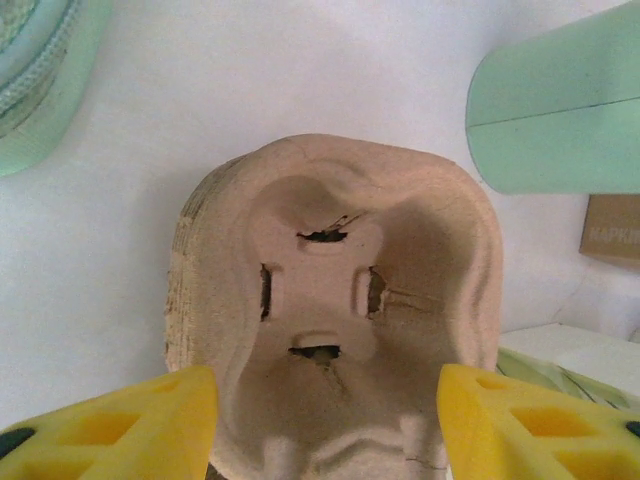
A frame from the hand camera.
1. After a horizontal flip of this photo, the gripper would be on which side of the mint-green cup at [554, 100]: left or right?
right
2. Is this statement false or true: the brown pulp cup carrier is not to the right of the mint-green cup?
true
